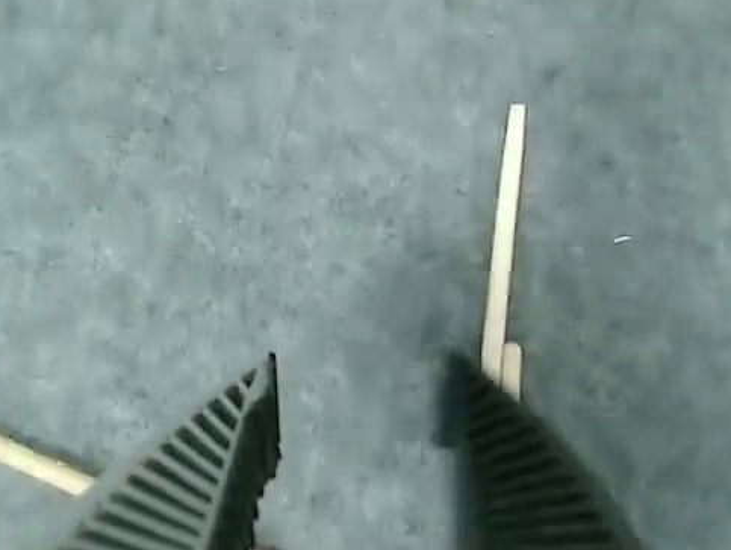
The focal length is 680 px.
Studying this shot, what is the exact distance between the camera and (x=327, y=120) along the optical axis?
20.1 cm

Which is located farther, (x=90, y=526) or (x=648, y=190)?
(x=648, y=190)

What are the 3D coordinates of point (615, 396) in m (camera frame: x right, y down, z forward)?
(0.071, 0.035, 0.196)

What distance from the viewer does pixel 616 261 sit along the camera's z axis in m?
0.202

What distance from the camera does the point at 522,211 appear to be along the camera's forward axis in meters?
0.201

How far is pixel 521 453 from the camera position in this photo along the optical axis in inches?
3.93

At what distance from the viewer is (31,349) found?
0.185m

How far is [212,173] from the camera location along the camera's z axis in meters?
0.197

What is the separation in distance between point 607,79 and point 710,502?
0.126 meters

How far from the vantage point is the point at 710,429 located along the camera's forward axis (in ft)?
0.650

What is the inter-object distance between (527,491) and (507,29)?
0.510ft

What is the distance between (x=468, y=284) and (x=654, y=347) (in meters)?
0.057

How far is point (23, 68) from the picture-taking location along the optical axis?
19.9cm

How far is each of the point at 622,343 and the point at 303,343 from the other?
0.092 metres

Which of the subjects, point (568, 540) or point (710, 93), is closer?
point (568, 540)

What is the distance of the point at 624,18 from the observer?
0.695 feet

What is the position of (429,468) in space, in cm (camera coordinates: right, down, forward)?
(1.8, 5.4, 18.9)

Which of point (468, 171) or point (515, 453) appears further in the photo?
point (468, 171)

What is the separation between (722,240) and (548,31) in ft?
0.264

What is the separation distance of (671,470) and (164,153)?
17.1cm

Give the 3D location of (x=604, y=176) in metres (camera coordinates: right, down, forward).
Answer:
(0.070, -0.029, 0.205)
